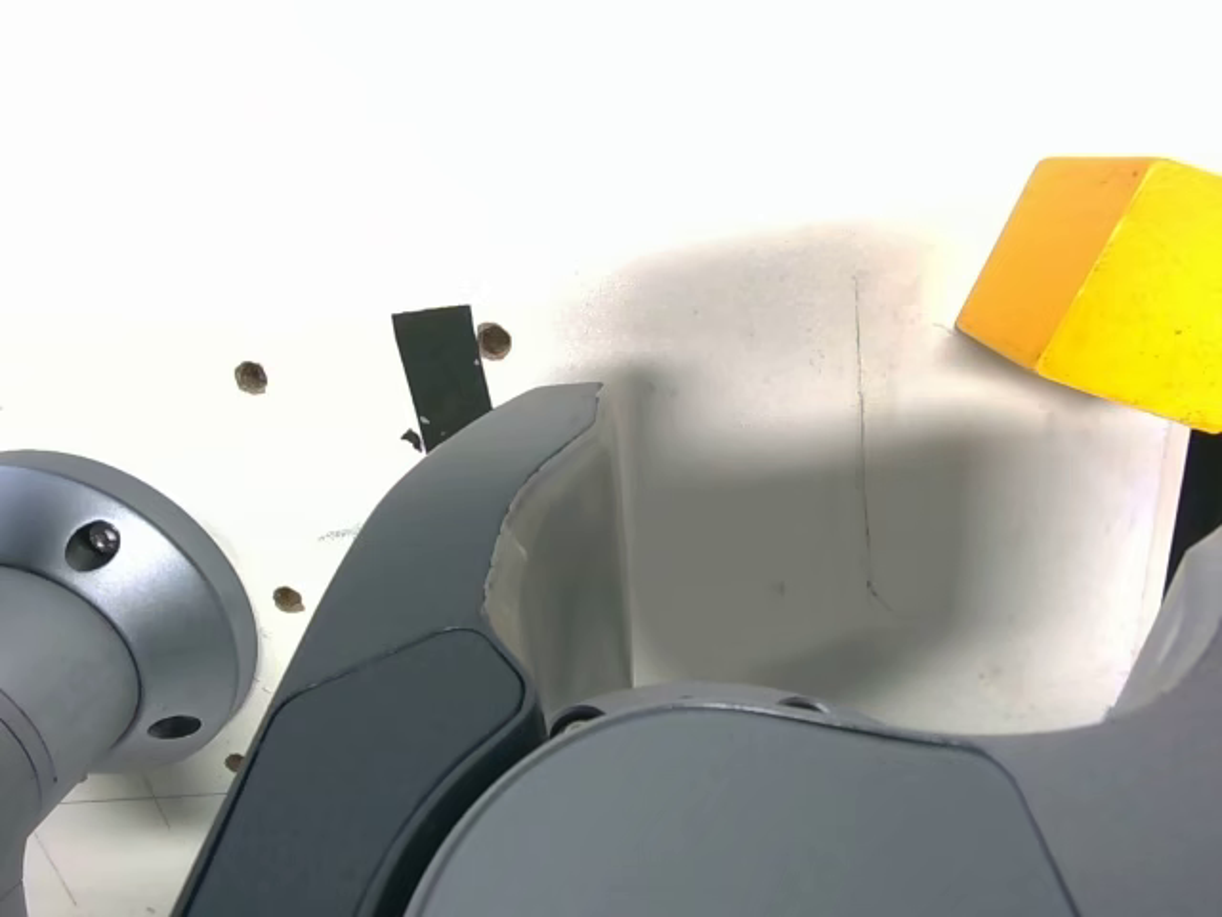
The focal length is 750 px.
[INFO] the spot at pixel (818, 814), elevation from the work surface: 13.9 cm
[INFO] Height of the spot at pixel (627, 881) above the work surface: 14.3 cm
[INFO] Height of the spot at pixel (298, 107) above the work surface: 0.0 cm
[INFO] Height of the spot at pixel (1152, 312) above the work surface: 4.1 cm
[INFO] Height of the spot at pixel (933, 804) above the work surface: 13.9 cm
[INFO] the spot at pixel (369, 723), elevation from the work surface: 12.7 cm
